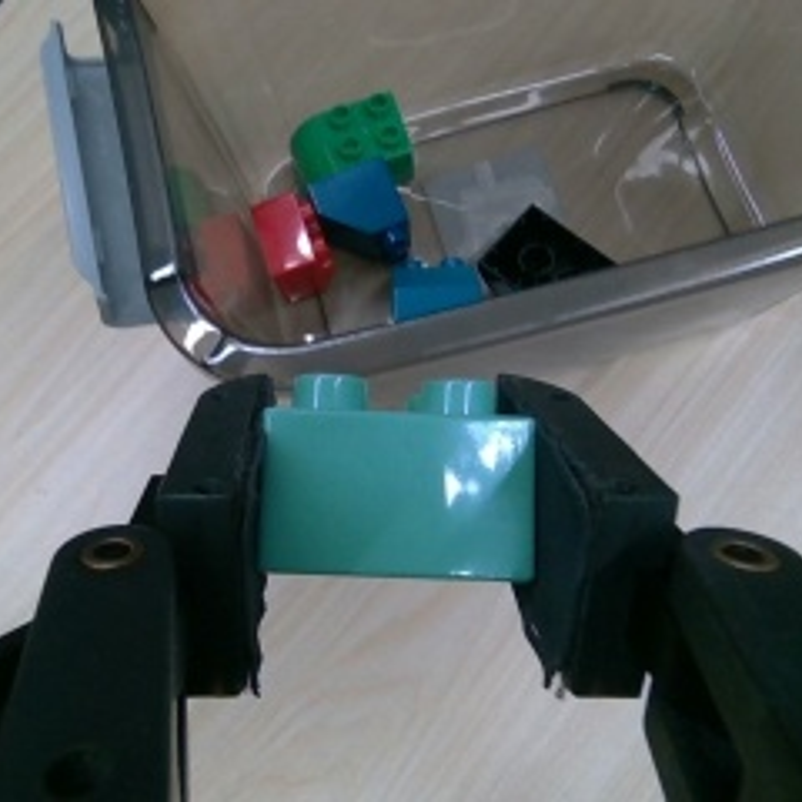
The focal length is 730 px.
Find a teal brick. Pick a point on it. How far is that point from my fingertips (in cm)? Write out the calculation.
Where the fingertips would meet: pixel (381, 449), depth ≈ 11.4 cm
Teal brick: pixel (399, 499), depth ≈ 9.0 cm
Ahead = object depth − fingertip depth = 9.0 − 11.4 = -2.4 cm
Right of the fingertips ≈ 0.0 cm
Down from the fingertips ≈ 0.5 cm
Straight-line distance = √(ahead² + right² + down²) = √((-2.4)² + 0.0² + 0.5²) = 2.5 cm
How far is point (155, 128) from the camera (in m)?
0.19
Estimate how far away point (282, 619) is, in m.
0.28
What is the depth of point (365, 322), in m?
0.30
